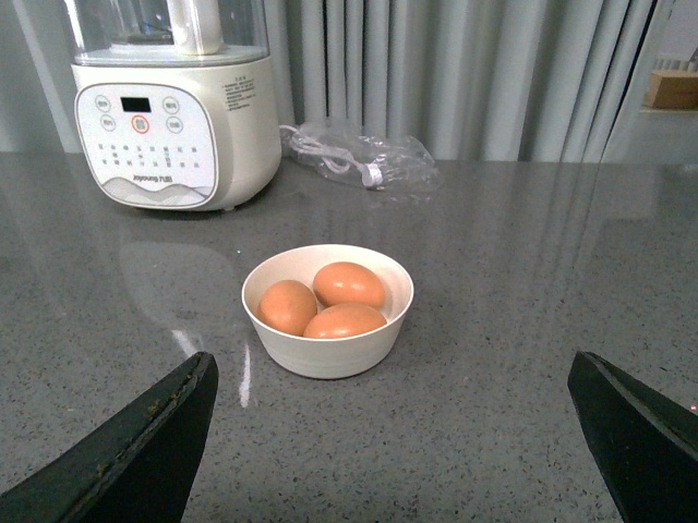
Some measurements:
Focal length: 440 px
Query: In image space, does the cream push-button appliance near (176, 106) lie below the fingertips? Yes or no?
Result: No.
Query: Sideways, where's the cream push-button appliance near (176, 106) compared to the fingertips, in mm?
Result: Left 182 millimeters.
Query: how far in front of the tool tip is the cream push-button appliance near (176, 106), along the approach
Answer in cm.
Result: 37.4 centimeters.
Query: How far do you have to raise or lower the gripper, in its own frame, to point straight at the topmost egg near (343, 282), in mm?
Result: Down 104 millimeters.
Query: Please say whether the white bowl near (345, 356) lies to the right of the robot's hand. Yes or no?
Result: No.
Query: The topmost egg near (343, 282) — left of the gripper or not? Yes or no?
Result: Yes.
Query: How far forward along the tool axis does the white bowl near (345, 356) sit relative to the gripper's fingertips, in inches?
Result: 5.1 inches.
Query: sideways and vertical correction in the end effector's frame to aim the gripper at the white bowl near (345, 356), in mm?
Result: Left 11 millimeters, down 114 millimeters.
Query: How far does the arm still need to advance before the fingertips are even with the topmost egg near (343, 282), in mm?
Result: 201 millimeters.
